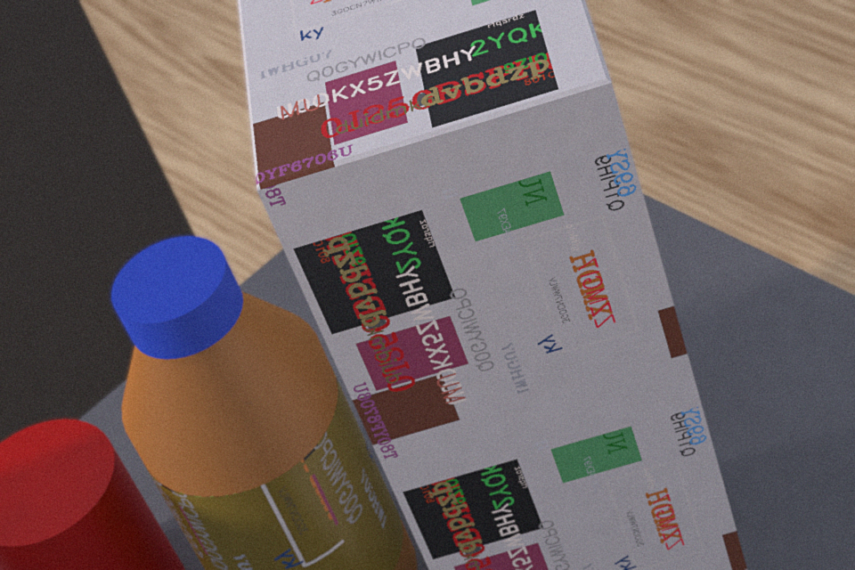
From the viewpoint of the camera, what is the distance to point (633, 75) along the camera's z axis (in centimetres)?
170.2

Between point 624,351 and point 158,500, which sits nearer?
point 624,351

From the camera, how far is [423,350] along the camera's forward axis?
0.434 m

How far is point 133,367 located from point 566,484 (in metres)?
0.121

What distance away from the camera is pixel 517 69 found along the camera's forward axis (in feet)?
1.317

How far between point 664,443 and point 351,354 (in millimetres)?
80

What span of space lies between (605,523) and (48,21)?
58.3cm

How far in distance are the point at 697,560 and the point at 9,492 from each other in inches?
7.69

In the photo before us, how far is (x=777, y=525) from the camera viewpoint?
0.558 metres

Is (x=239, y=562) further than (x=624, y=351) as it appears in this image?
Yes

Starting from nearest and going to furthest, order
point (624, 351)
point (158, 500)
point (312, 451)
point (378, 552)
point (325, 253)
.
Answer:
point (325, 253), point (624, 351), point (312, 451), point (378, 552), point (158, 500)

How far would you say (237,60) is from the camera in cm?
187.6

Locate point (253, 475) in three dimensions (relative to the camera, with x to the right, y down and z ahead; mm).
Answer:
(-44, 48, 514)

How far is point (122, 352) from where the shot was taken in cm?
109.7

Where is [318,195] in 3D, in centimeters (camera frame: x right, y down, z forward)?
(-2.2, -1.8, 40.1)

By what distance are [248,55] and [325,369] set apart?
0.388 feet

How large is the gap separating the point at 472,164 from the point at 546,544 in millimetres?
119

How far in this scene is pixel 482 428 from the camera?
452 millimetres

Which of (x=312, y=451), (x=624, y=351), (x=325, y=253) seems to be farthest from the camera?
(x=312, y=451)

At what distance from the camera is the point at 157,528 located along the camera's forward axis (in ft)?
1.921

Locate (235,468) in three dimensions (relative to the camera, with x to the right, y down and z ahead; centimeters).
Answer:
(-4.8, 4.6, 51.1)

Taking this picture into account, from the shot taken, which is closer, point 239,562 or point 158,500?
point 239,562

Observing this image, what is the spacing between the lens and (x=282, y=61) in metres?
0.425
